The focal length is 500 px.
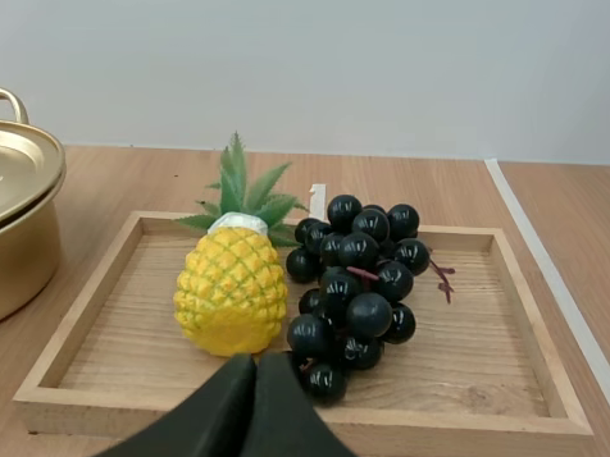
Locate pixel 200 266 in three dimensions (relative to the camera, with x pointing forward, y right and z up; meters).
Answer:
(0.248, -0.052, -0.019)

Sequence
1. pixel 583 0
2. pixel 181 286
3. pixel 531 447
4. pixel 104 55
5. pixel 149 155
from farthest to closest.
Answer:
pixel 149 155, pixel 104 55, pixel 583 0, pixel 181 286, pixel 531 447

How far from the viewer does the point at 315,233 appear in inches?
11.67

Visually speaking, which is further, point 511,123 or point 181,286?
point 511,123

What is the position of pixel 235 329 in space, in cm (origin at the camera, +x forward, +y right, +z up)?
(23.9, -3.4, -4.9)

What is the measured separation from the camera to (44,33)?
1.440 ft

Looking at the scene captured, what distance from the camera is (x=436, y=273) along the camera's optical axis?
1.068 feet

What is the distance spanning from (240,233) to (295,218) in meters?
0.134

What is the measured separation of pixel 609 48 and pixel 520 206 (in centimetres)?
15.6

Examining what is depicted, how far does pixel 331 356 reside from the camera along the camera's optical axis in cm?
22.8

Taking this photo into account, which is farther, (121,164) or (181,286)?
(121,164)

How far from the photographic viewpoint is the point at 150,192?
42.5 centimetres

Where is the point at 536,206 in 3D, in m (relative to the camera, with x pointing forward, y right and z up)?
(0.410, 0.193, 0.018)

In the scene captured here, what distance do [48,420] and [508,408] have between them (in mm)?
222

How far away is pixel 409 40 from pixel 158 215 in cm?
25.4

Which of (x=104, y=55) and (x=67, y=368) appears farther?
(x=104, y=55)

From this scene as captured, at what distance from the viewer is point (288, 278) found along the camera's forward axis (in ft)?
1.050

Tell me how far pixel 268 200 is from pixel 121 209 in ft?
0.496

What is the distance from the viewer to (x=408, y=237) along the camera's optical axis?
0.963ft

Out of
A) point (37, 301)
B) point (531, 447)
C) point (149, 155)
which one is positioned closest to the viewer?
point (531, 447)

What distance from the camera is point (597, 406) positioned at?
0.251m

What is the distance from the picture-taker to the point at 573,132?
1.507ft

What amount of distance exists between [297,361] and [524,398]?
0.385 feet
